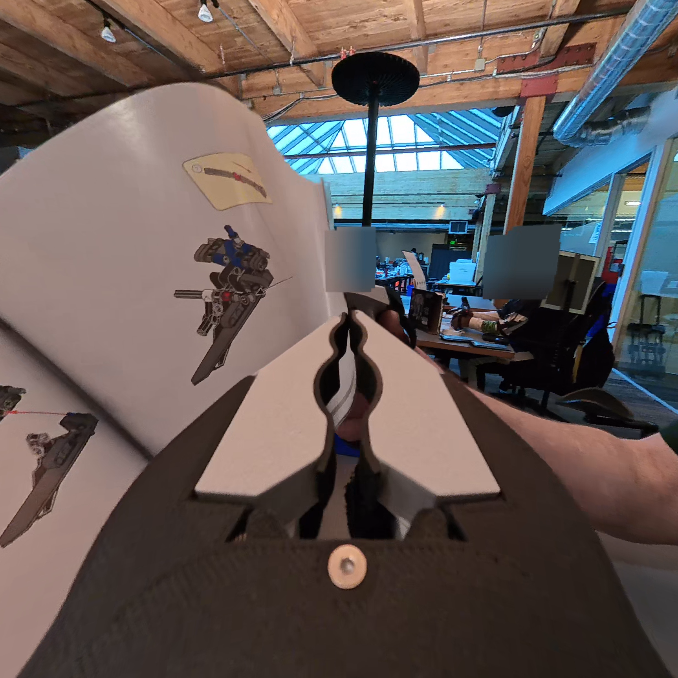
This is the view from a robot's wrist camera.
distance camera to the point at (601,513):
31.3 centimetres.
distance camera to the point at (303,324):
15.8 centimetres.
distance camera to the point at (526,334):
188.5 centimetres.
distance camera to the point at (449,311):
281.1 centimetres.
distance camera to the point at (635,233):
344.2 centimetres.
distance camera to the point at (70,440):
15.0 centimetres.
